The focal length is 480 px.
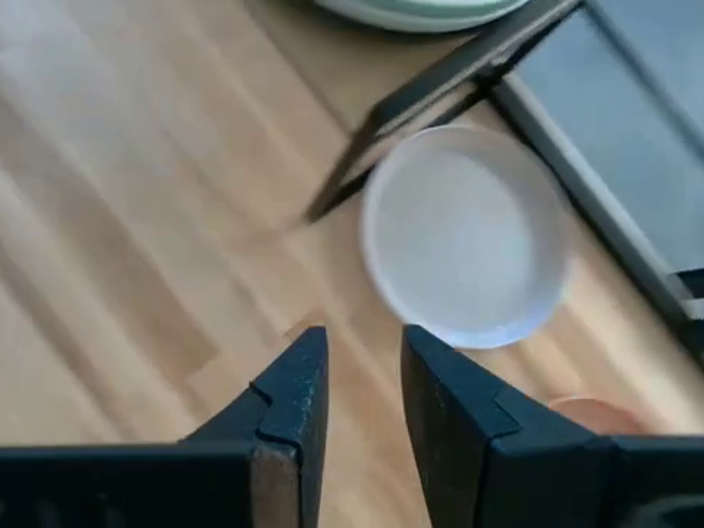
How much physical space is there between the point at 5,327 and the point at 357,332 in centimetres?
24.9

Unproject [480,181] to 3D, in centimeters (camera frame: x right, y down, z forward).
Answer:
(11.3, -7.3, 42.9)

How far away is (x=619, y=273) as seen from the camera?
17.83 inches

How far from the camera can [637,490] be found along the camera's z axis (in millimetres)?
39

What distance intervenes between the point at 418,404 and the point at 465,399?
2.0 centimetres

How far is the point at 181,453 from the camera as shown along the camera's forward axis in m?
0.03

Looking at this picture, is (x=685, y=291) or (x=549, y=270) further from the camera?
(x=685, y=291)

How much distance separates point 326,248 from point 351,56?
6.66 inches

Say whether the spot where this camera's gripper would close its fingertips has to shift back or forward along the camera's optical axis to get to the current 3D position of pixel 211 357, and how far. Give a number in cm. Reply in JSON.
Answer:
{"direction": "forward", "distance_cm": 23.2}

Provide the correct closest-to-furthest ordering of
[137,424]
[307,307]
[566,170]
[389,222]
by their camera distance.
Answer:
[137,424] < [307,307] < [389,222] < [566,170]

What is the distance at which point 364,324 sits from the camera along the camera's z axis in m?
0.38

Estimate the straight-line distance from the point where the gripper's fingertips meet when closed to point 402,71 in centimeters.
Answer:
17.8

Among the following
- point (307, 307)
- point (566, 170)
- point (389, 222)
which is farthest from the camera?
point (566, 170)

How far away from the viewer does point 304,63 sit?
0.784 feet

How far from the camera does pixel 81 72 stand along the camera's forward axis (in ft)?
1.15

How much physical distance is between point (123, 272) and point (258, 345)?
0.11 meters

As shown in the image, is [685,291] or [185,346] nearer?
[185,346]

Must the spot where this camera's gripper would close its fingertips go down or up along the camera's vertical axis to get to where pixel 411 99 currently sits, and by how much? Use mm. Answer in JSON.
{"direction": "up", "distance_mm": 93}

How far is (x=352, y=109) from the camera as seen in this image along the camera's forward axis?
240mm

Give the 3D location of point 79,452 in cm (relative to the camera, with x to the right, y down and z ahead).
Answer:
(-2.0, 1.4, 3.4)

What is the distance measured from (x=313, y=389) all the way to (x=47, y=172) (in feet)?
1.14

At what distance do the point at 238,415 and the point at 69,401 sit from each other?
313mm

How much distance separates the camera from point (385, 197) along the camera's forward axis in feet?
1.31

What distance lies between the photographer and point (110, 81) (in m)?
0.36

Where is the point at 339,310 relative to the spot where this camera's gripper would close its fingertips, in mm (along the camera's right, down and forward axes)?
(-14, 17, 265)

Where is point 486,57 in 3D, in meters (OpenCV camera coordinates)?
(0.066, -0.103, 0.241)
